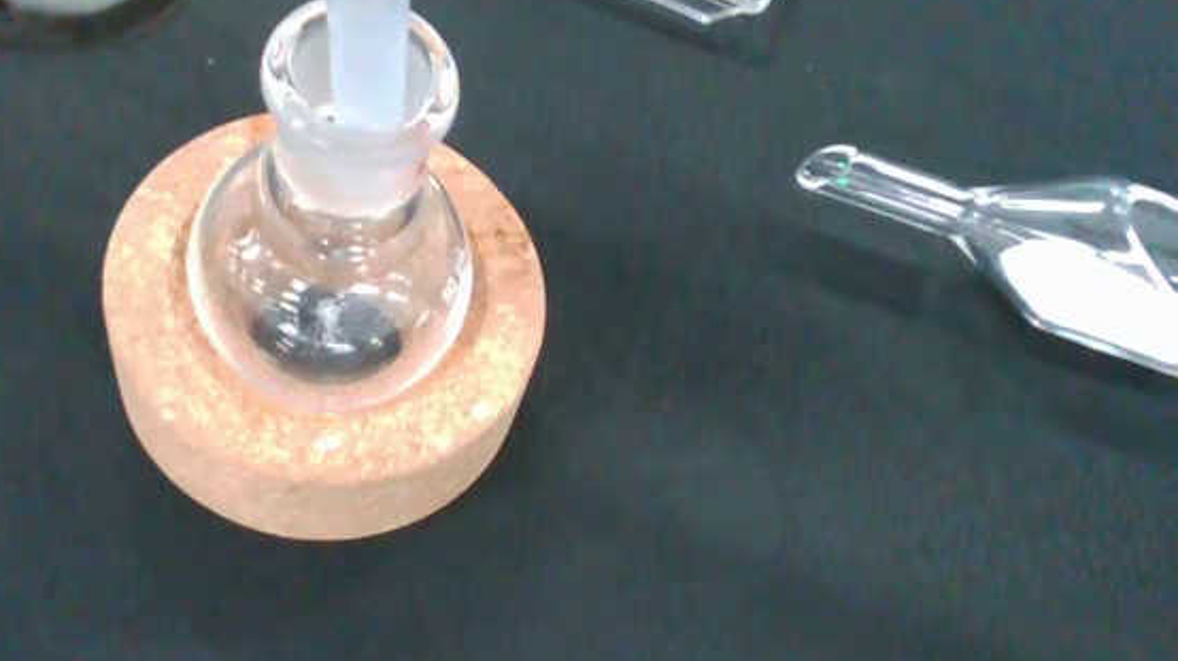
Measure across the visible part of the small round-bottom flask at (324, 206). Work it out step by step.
Real span ~ 4.2 cm
Opposite edges: (203, 206), (451, 206)
Span in the image = 451 - 203 = 248 px
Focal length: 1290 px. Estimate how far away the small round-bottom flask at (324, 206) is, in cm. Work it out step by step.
Distance from the camera = focal length * real span / span in the image = 1290 * 4.2 / 248 = 21.8 cm
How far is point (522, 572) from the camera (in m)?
0.247
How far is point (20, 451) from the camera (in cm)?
24.0
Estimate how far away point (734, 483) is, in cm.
26.4
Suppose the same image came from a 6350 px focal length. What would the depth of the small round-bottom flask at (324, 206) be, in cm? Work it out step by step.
Distance from the camera = focal length * real span / span in the image = 6350 * 4.2 / 248 = 107.5 cm
